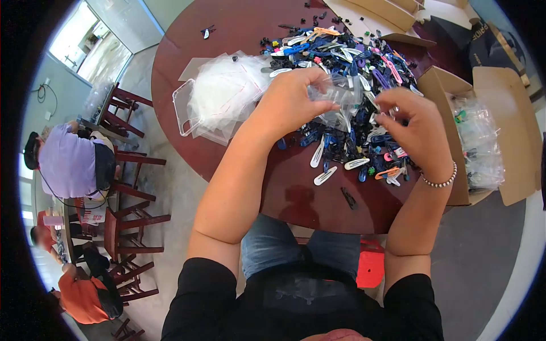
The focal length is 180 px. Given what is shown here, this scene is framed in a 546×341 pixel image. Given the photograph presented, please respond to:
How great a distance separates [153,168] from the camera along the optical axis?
1.158 metres

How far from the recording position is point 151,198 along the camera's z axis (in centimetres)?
110.1

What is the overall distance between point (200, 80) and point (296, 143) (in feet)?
0.848

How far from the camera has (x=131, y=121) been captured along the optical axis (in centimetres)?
134.1

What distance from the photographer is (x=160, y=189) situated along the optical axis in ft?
3.748

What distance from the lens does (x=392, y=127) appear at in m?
0.188

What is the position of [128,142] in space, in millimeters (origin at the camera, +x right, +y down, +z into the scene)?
(-1572, -282, 1169)

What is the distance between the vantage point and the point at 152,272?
3.333ft

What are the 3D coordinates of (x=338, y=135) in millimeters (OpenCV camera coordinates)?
(90, -64, 303)

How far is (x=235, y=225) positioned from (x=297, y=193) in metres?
0.118

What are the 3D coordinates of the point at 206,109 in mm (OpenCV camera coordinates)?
(-164, -123, 308)

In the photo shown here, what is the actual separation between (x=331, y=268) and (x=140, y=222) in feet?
4.086

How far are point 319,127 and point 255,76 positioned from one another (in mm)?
169

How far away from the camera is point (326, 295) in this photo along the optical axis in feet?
0.705

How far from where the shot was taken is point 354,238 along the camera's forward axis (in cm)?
51.9

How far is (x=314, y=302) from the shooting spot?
0.210 m
